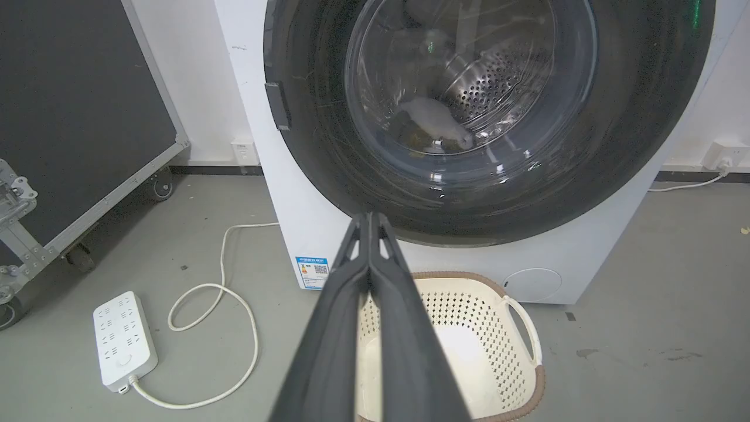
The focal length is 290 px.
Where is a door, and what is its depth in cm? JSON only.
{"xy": [305, 152], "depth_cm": 41.0}
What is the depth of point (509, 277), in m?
0.56
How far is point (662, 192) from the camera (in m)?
0.92
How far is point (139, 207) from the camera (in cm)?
105.1
